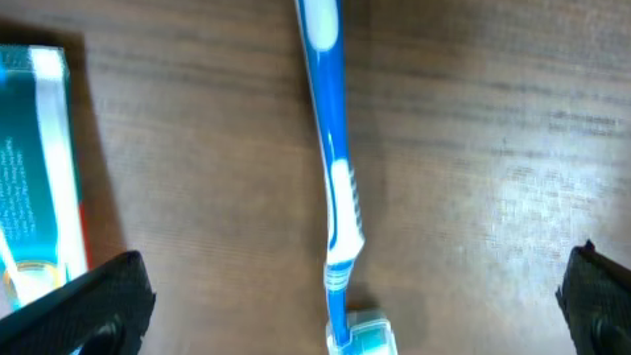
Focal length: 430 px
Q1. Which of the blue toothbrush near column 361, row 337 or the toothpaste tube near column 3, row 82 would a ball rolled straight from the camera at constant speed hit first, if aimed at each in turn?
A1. The toothpaste tube

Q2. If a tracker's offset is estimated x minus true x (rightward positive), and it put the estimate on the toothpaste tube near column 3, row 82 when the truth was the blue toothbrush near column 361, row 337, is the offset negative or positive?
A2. Negative

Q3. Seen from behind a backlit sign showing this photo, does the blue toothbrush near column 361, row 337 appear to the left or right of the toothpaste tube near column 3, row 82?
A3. Left

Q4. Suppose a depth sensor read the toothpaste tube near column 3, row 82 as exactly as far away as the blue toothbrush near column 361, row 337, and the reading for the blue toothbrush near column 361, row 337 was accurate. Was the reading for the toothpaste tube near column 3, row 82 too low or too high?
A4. Too high

